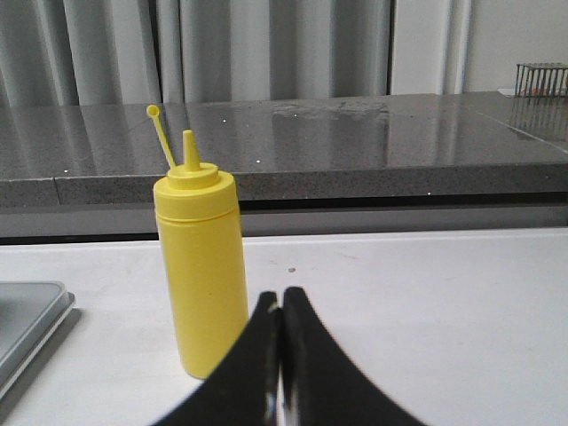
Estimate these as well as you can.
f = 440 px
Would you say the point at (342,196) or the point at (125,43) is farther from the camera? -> point at (125,43)
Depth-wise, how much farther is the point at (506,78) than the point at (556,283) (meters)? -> 0.615
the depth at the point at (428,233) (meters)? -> 0.592
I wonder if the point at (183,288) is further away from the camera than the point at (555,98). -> nope
